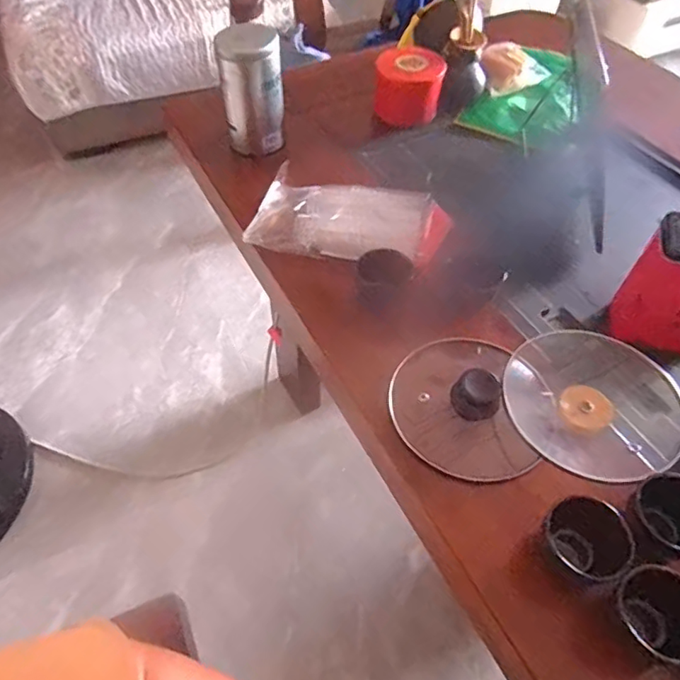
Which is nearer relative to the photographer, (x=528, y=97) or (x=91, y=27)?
(x=528, y=97)

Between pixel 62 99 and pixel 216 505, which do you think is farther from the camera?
pixel 62 99

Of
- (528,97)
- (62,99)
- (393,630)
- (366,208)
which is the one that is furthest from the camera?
(62,99)

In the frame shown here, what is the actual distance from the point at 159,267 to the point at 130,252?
0.12 m

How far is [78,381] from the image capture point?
53.28 inches

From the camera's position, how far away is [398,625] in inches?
41.55

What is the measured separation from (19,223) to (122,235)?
33.9 cm

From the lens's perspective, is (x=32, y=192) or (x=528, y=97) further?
(x=32, y=192)

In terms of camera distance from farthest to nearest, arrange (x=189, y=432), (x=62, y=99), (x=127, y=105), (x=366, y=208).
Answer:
(x=127, y=105) > (x=62, y=99) > (x=189, y=432) > (x=366, y=208)

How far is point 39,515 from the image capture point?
1.16 m

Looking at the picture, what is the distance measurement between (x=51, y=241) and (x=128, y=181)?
360 mm

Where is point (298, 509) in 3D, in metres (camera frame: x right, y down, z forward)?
(-0.089, 0.359, 1.146)

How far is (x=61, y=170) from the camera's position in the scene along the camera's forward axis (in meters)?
1.94

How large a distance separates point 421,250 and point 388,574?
0.74m

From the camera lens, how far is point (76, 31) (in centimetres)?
164.3

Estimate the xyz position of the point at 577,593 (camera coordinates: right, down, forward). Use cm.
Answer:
(19.2, 20.6, 45.1)

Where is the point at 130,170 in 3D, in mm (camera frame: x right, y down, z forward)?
(-739, -599, 1861)

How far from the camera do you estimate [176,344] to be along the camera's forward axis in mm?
1414

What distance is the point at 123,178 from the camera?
1842 millimetres

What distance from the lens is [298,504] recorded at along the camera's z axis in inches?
45.19

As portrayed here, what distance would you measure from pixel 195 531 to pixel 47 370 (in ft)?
1.99

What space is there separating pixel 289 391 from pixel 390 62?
28.92 inches

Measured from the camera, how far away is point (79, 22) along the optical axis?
1.67 metres
